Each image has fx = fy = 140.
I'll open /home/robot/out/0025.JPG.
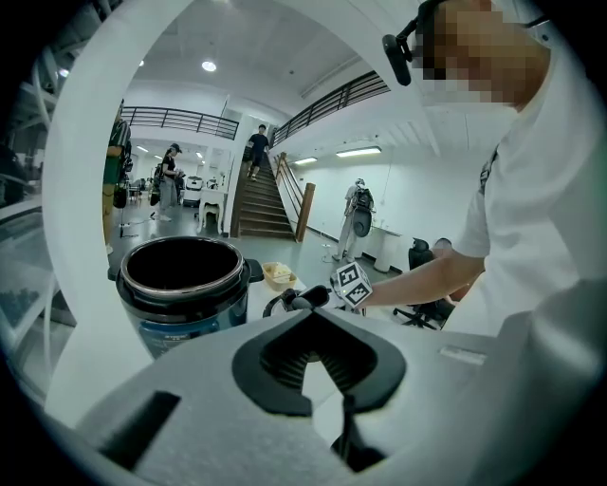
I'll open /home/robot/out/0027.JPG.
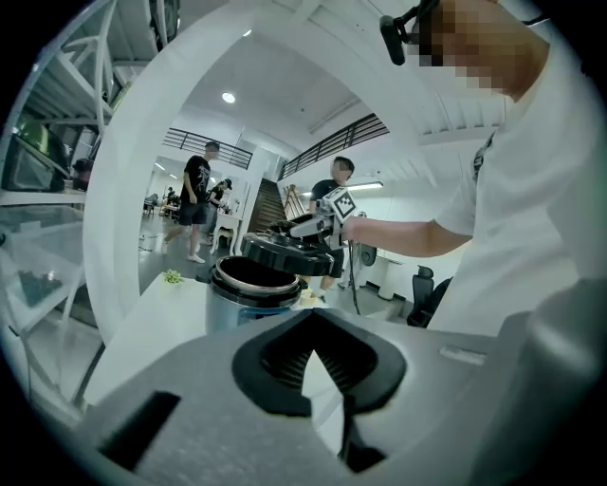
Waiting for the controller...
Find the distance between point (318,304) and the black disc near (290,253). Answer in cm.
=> 55
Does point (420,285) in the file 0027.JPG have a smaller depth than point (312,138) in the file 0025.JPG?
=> Yes.
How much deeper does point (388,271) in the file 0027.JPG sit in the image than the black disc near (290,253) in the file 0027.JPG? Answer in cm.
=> 221
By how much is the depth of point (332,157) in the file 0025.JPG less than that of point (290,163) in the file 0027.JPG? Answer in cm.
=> 167
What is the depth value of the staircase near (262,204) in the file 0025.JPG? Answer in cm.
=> 340
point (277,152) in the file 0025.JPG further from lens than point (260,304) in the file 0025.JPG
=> Yes.
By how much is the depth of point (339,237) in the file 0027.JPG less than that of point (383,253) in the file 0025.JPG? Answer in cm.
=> 205
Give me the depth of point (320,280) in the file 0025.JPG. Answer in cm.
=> 179
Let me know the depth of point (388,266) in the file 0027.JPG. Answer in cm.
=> 250
